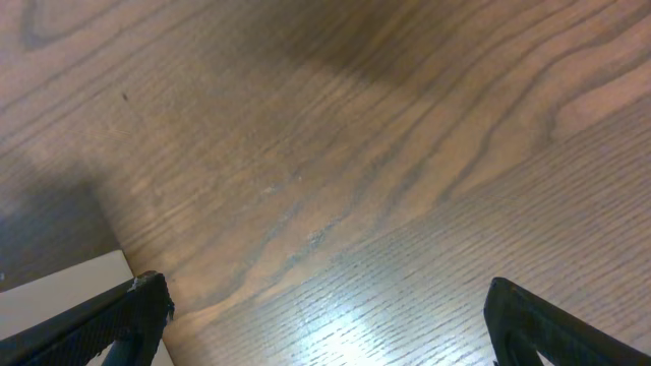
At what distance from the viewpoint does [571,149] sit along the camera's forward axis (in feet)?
0.644

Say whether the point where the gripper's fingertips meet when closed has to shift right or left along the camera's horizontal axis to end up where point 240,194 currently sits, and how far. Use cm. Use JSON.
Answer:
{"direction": "left", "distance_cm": 5.7}

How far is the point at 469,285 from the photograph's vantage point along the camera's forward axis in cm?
21.1

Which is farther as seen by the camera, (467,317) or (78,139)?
(78,139)

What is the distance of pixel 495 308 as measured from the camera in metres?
0.089

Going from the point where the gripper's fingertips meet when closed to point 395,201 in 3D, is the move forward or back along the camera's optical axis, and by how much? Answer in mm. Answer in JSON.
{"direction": "forward", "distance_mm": 120}

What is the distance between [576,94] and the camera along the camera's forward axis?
0.194 meters

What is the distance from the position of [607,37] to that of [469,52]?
76 mm

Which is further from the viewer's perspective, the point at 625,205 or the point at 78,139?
the point at 78,139

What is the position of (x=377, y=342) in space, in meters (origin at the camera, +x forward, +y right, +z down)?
(0.223, 0.037, 0.109)

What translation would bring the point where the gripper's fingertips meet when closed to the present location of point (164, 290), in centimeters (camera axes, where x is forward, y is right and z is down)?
(0.4, -4.7, -0.2)

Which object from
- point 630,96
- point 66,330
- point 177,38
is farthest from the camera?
point 177,38

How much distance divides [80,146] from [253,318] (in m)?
0.184

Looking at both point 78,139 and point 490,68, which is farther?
point 78,139

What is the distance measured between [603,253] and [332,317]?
173 millimetres

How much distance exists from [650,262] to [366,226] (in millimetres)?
168

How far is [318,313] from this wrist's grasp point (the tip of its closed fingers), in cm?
14.5

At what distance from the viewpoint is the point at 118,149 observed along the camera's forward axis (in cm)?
24.3

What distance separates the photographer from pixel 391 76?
8.25 inches

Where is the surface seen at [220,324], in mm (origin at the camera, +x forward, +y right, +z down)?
(240, -75, 105)

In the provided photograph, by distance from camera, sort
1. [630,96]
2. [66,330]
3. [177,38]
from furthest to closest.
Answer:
[177,38]
[630,96]
[66,330]

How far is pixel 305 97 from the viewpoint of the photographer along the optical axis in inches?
8.62

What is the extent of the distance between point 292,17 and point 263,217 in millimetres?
135

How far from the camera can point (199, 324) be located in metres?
0.243

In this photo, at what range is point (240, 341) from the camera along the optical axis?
23.8 centimetres

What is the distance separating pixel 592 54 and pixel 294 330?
0.839 feet

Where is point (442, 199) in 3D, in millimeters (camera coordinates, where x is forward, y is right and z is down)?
(210, 77, 12)
